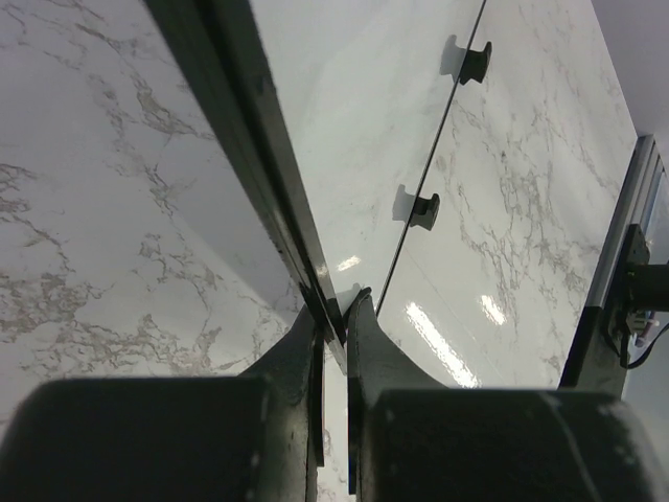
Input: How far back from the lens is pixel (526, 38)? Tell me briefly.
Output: The camera is separated from pixel (526, 38) by 428 mm.
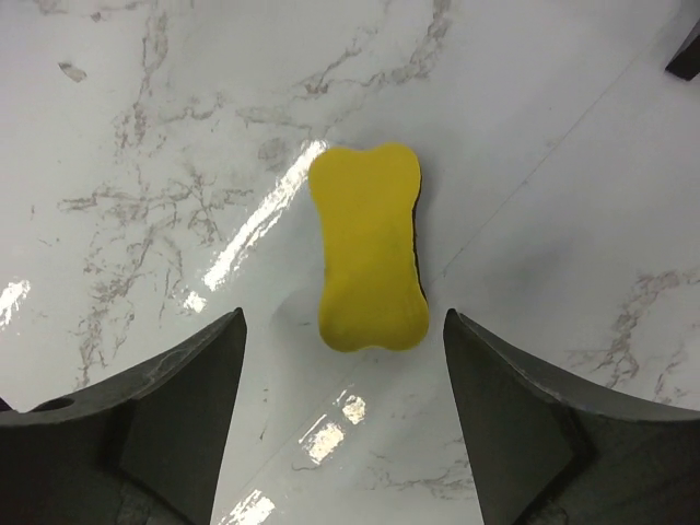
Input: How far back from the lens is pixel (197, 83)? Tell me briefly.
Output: The camera is separated from pixel (197, 83) by 169 mm.
